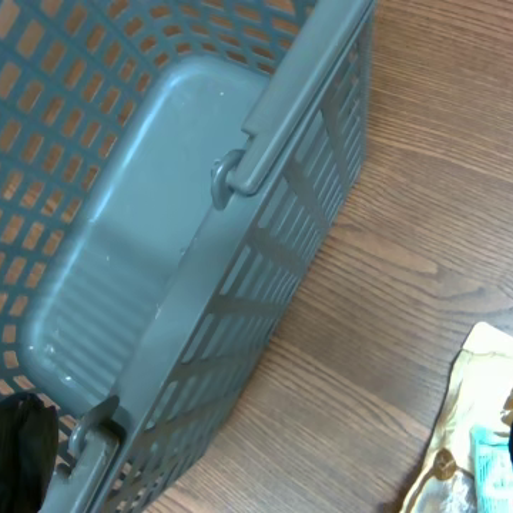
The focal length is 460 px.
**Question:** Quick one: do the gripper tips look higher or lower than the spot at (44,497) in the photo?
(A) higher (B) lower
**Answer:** A

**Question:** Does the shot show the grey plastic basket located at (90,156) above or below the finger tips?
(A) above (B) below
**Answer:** A

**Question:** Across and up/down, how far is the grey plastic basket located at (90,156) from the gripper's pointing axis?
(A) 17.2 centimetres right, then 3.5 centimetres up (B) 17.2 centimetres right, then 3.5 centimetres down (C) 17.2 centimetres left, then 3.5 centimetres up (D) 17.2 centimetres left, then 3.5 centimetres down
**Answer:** D

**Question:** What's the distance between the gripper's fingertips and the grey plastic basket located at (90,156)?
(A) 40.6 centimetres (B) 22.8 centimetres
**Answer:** A

